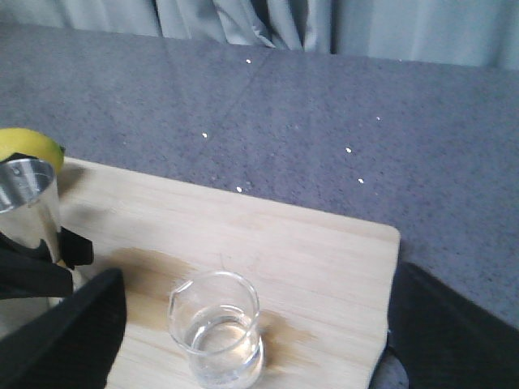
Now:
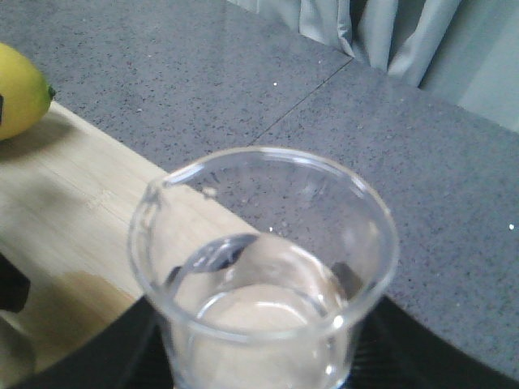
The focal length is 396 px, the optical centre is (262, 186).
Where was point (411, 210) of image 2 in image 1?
[336, 145]
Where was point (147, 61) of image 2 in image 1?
[118, 107]
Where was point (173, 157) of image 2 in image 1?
[158, 166]
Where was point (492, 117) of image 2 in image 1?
[394, 56]
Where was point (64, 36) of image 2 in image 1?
[52, 110]
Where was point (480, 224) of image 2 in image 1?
[388, 138]
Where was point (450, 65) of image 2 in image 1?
[348, 27]
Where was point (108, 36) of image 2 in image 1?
[83, 98]
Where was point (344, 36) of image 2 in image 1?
[260, 34]
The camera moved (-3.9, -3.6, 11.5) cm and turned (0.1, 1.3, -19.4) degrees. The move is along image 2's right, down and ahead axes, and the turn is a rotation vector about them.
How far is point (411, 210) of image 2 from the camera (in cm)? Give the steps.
Same point in image 1: (336, 145)
Lens distortion: small
Corrected for the turn = (336, 145) rotated by (-0.1, -1.3, 19.4) degrees = (336, 171)
Shift in x = 336 − 411 = -75 px
Pixels from centre = 336 − 262 = 74 px
Depth = (focal length × move right − pixels from centre × move ahead) ÷ shift = (396 × (-3.9) − 74 × 11.5) ÷ (-75) = (-1544.4 − 851) ÷ (-75) = -2395.4 ÷ (-75) = 31.9 cm
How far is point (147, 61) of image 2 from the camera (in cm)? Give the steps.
Same point in image 1: (118, 107)
Lens distortion: small
Corrected for the turn = (118, 107) rotated by (-0.1, -1.3, 19.4) degrees = (143, 62)
Shift in x = 143 − 147 = -4 px, too small to triangulate
Depth by eye ≈ 39.8 cm
